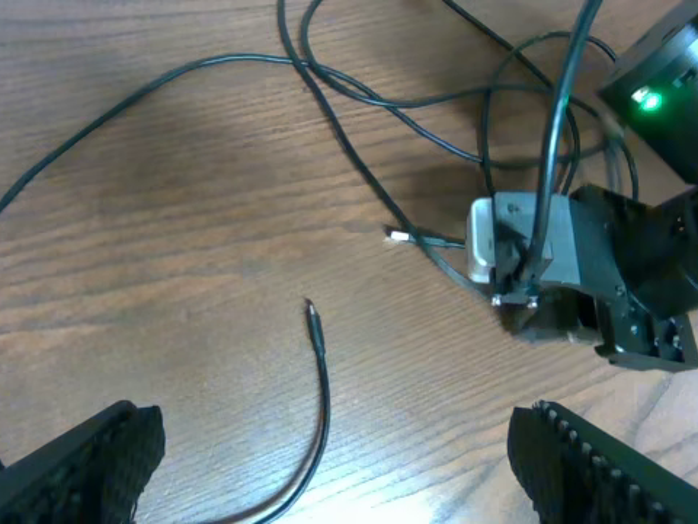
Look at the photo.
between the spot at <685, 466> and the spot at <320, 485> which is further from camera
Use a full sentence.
Of the spot at <685, 466> and the spot at <320, 485>, the one farther from the camera is the spot at <685, 466>.
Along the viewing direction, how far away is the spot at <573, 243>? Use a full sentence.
The spot at <573, 243> lies at roughly 248 mm from the camera.
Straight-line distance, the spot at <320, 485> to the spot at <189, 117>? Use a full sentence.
A string stretched from the spot at <320, 485> to the spot at <189, 117> would measure 262 mm.
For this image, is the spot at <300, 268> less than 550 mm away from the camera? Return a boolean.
true
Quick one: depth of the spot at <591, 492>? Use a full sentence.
The spot at <591, 492> is at a depth of 78 mm.
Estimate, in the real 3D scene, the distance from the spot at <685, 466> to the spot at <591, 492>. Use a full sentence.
Measured point to point, the spot at <685, 466> and the spot at <591, 492> are 380 mm apart.
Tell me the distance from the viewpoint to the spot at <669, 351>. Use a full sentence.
The distance from the camera to the spot at <669, 351> is 251 mm.
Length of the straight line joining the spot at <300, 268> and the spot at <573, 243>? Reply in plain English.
Straight-line distance, the spot at <300, 268> to the spot at <573, 243>: 170 mm.
